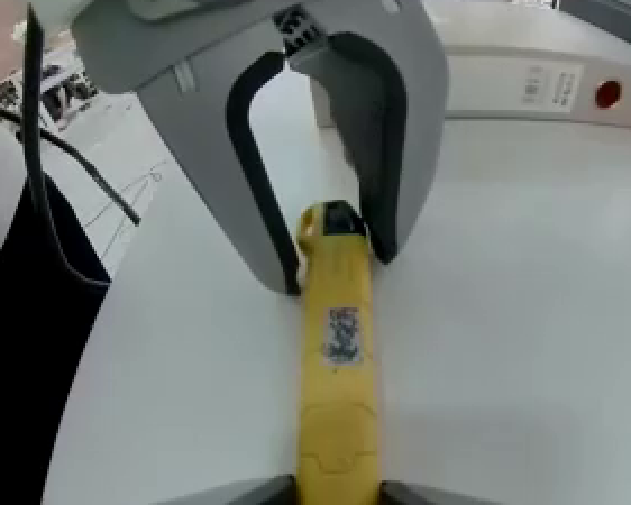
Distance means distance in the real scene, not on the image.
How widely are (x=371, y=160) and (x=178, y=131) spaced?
2.94 inches

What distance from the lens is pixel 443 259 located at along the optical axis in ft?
0.531

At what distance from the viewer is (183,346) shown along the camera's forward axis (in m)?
0.153

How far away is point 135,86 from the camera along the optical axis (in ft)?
0.323

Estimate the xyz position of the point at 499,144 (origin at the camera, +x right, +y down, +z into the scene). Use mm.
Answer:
(128, -80, 219)

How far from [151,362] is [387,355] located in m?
0.112

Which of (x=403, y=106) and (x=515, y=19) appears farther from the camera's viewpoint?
(x=515, y=19)

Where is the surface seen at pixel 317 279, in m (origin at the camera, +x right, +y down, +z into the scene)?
(0.001, 0.010, 0.133)

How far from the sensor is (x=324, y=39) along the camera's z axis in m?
0.109

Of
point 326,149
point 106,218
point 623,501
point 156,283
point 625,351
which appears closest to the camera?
point 623,501

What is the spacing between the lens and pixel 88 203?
1571 millimetres

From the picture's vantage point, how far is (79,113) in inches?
94.88

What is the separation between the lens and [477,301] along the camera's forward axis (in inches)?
5.64

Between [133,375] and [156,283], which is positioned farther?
[156,283]

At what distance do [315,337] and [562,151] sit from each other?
0.740 ft

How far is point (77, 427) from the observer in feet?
0.430

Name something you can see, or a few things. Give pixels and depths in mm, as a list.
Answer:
- knife (337,402): 106 mm

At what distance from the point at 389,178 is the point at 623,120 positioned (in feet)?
0.859
